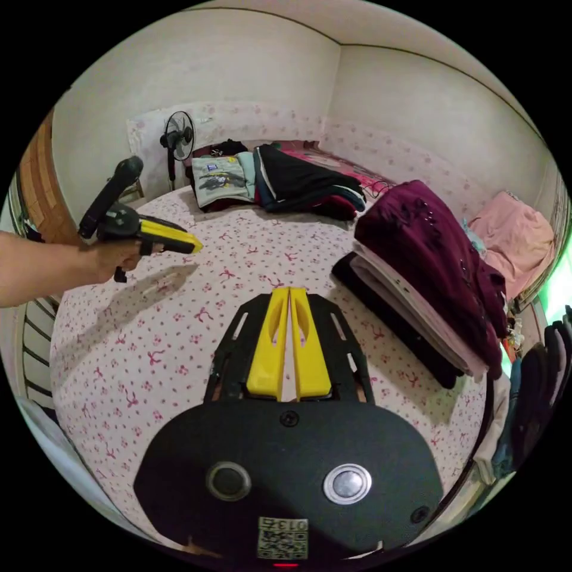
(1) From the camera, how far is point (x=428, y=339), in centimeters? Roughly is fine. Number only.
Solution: 21
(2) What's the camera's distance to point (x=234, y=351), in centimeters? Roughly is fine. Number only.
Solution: 7
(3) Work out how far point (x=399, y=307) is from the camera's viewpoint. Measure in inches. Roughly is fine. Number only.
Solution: 9
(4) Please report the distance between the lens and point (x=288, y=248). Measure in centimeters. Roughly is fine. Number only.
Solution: 37
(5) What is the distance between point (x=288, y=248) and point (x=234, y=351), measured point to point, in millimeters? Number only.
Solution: 318
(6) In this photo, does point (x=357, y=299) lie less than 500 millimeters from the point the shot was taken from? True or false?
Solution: True.
